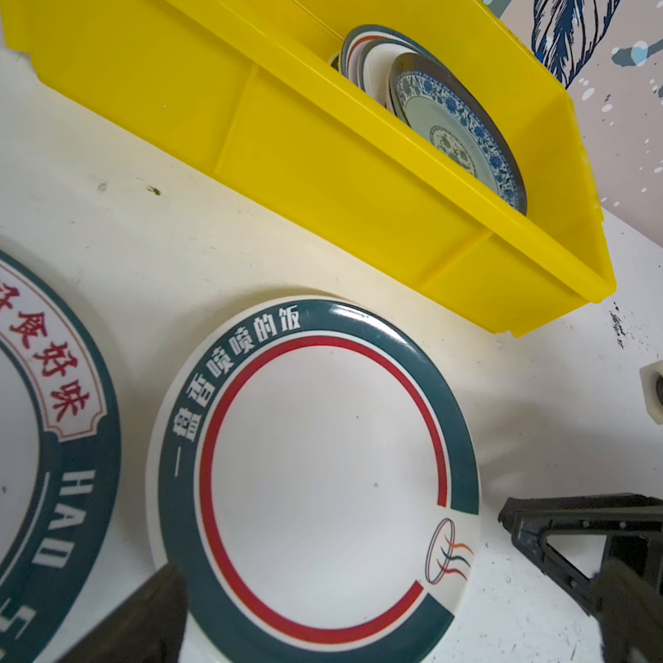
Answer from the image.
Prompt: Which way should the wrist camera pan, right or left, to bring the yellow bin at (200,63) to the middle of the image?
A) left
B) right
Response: A)

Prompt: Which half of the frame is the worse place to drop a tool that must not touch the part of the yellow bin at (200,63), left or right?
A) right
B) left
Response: B)

